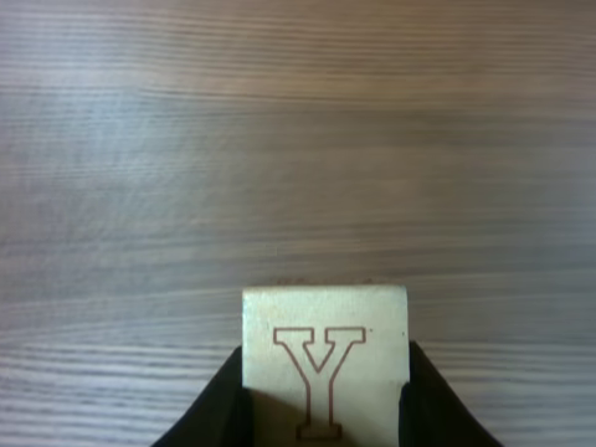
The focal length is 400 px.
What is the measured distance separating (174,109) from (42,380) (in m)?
0.15

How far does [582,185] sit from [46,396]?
297mm

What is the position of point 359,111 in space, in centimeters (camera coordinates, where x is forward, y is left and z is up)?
(19.0, -3.0, 5.4)

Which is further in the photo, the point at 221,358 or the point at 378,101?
the point at 221,358

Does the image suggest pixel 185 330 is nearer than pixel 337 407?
No

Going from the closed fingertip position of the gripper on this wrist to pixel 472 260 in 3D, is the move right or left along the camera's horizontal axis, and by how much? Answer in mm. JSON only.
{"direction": "right", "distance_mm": 84}

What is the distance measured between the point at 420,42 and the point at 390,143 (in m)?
0.05

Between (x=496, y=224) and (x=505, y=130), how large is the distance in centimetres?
4.7

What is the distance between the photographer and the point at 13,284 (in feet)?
0.67

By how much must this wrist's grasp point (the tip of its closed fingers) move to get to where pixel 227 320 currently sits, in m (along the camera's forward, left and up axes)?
(0.113, 0.041, -0.016)

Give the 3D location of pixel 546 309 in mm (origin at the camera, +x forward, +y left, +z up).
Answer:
(206, -134, -46)

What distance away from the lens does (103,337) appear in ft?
0.69

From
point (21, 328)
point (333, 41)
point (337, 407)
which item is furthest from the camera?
point (21, 328)

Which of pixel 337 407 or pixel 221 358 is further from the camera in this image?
pixel 221 358

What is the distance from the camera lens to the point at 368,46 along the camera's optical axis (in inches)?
7.31

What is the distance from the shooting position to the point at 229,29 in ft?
0.61

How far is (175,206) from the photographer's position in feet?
0.65

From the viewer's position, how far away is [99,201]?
19.8cm

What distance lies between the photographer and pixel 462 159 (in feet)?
0.64

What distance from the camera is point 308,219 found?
0.20m

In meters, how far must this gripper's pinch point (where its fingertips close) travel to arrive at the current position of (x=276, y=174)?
0.12

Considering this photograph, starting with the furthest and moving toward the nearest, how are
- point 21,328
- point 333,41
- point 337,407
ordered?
point 21,328
point 333,41
point 337,407

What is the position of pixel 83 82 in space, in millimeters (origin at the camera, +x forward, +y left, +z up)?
(189, 97, 64)

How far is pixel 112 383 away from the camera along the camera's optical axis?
21.3 cm

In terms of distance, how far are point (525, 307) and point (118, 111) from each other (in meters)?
0.23

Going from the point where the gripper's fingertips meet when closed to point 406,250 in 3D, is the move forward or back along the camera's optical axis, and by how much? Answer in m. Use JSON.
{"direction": "forward", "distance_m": 0.106}

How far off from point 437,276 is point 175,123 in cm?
14.9
